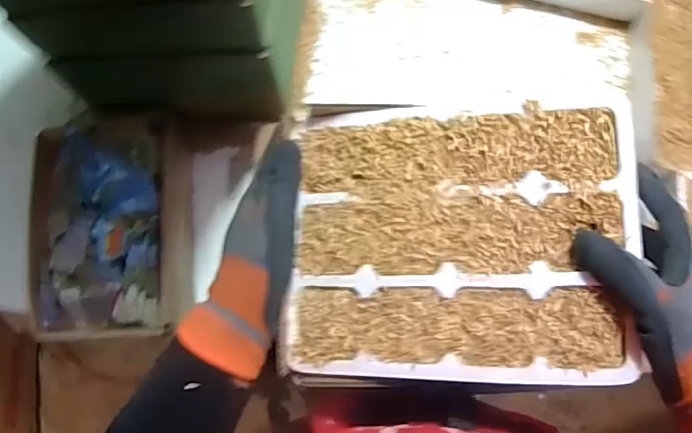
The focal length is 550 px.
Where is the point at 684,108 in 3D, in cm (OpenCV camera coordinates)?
(41.6, -14.2, 58.4)

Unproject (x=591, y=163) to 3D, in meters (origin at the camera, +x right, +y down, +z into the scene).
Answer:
(0.148, -0.033, 0.308)

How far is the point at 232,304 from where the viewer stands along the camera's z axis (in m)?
0.345

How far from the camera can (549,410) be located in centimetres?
136.0

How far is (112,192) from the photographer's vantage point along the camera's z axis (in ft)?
1.839

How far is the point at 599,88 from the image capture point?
0.679m

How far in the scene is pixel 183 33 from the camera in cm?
47.3

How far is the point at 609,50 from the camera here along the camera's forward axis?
695mm

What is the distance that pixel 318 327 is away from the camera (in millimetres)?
375

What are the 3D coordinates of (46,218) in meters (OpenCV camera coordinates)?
(-0.368, 0.000, 0.592)

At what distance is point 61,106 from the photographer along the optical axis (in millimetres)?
657

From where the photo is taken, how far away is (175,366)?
324 millimetres
